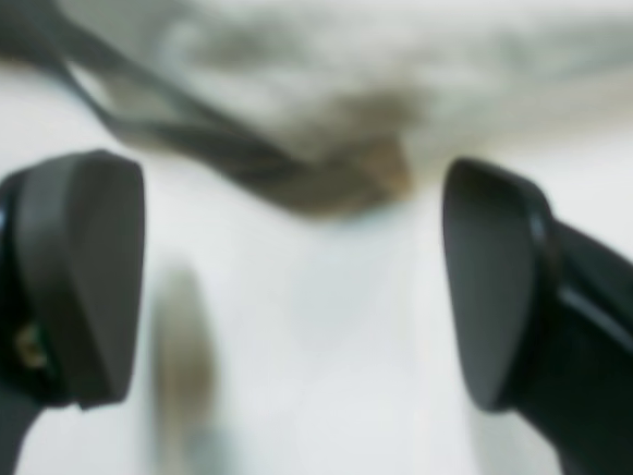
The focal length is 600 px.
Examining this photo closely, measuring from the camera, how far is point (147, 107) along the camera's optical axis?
0.12m

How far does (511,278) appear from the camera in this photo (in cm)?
8.2

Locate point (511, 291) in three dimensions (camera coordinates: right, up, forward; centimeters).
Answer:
(2.6, -0.7, 8.2)

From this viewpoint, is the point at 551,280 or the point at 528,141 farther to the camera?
the point at 528,141

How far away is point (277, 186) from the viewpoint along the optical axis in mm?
123

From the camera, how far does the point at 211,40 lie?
11.2 cm

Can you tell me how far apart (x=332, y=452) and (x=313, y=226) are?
0.157 feet

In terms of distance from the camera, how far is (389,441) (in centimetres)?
12.4

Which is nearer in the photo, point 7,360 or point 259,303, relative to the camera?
point 7,360

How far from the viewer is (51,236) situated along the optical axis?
7.4 centimetres

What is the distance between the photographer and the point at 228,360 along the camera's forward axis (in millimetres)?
125

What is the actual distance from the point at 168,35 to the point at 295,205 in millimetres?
41

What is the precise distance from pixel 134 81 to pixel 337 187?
4.7 centimetres

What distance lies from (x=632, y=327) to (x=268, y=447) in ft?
0.27

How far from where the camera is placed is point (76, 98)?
0.416ft

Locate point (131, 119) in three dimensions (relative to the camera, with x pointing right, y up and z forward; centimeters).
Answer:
(-3.9, 2.5, 12.5)

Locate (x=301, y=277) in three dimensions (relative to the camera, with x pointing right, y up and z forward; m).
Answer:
(-0.003, -0.008, 0.123)

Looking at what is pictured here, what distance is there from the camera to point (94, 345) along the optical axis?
81 millimetres

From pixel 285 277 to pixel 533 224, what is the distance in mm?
57

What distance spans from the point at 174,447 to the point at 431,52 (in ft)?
0.32
